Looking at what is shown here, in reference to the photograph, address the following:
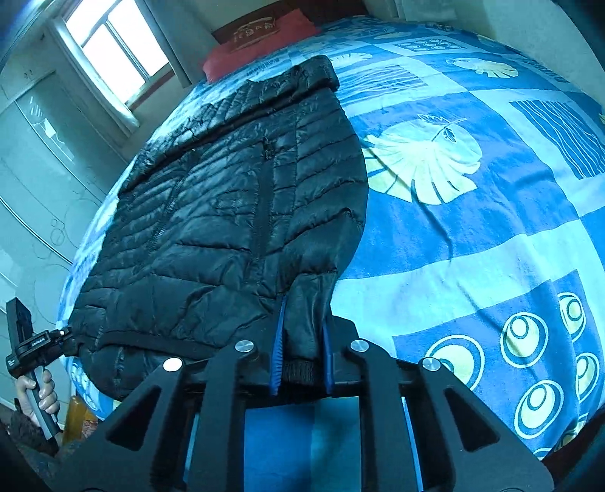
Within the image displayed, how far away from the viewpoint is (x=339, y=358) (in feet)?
0.243

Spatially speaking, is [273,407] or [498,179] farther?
[498,179]

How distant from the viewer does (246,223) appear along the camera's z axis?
0.644 feet

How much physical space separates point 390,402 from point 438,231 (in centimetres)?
12.8

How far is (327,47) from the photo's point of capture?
1.994 ft

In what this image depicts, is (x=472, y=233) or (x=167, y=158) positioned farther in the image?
(x=167, y=158)

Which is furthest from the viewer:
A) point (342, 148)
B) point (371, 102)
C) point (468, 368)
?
point (371, 102)

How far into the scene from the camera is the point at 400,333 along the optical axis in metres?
0.119

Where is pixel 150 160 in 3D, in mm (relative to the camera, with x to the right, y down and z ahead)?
(-332, -182, 403)

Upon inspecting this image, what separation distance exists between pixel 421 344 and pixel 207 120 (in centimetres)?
48.8

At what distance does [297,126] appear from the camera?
266 millimetres

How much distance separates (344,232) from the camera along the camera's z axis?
0.140 meters

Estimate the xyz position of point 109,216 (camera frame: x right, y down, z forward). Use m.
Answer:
(-0.550, -0.079, 0.489)

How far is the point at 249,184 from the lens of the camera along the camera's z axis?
23.0 centimetres

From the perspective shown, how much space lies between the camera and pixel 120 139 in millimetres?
1805

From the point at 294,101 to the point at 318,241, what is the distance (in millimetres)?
288

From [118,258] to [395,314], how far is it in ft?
1.183
